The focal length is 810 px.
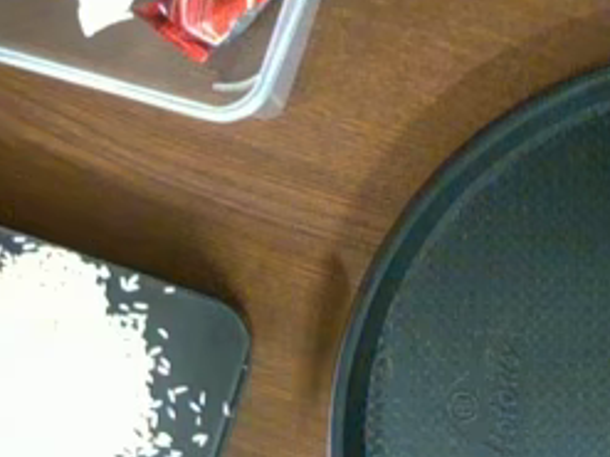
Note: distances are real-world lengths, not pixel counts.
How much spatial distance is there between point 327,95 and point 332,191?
0.048 metres

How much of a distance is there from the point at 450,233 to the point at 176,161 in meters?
0.141

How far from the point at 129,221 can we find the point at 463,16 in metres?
0.195

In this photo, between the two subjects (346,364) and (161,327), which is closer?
(346,364)

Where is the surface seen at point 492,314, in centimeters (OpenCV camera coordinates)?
(8.9, 4.0, 37.8)

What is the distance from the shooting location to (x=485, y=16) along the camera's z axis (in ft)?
1.252

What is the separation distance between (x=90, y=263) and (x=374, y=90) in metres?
0.164

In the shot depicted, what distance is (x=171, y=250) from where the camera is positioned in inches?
15.95

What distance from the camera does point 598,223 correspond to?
37.1 cm

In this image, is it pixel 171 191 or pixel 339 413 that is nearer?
pixel 339 413

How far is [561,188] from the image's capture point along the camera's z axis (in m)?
0.373

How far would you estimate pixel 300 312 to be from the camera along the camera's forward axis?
1.296ft

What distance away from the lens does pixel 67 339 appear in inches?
16.07

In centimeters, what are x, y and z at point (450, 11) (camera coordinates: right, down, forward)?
(7.2, -10.7, 38.4)

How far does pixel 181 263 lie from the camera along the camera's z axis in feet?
1.327

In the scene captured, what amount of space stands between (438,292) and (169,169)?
147mm

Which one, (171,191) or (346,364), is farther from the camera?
(171,191)

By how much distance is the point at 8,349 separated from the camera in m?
0.414

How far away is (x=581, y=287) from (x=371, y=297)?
0.098 metres

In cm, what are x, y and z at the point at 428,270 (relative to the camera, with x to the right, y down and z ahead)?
(5.9, 2.0, 38.3)

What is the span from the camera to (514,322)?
0.377 meters
